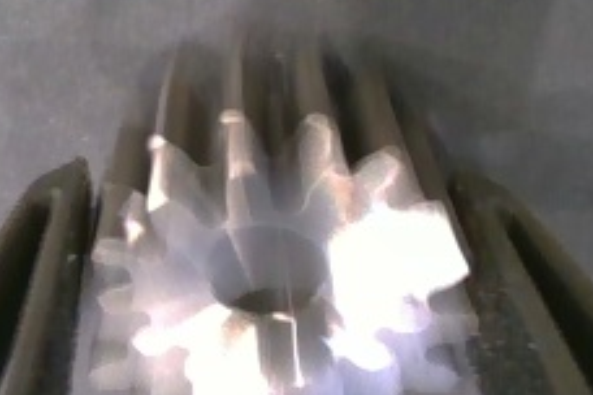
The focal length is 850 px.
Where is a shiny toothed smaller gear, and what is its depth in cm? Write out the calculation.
Position in the image: (279, 261)
Endpoints: (94, 261), (466, 261)
Apparent size = 466 - 94 = 372 px
Real size ~ 4.7 cm
Distance from the camera = focal length * real size / apparent size = 850 * 4.7 / 372 = 10.7 cm
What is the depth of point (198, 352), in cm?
11.4
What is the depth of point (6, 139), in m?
0.144
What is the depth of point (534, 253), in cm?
10.3
